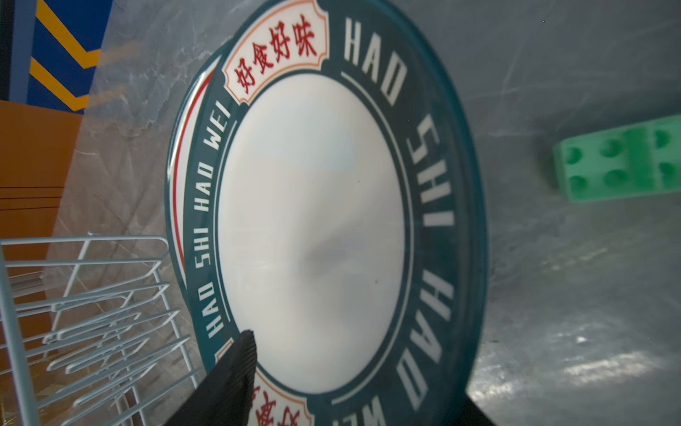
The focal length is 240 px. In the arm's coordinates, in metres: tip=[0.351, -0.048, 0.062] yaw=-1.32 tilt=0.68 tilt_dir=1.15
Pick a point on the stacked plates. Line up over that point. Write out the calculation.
Stacked plates: at (313, 221)
Going straight down, the gripper lands at: (376, 294)
Offset right in the image ≈ -0.031 m
Offset up in the image ≈ 0.039 m
Image right, in the arm's axes = (cos(yaw), sin(yaw)) = (cos(-1.32), sin(-1.32)) = (0.248, -0.969)
Image up, in the arm's axes = (-sin(yaw), cos(yaw)) = (0.969, 0.248)
Move = offset right × image right + offset up × image up = -0.031 × (0.248, -0.969) + 0.039 × (0.969, 0.248) = (0.030, 0.040) m
Goal = tip + move = (0.351, -0.048) + (0.030, 0.040) = (0.381, -0.008) m
Distance to move = √(0.030² + 0.040²) = 0.050 m
Lined up to begin with (within 0.02 m)? 0.050 ≥ 0.02, so no
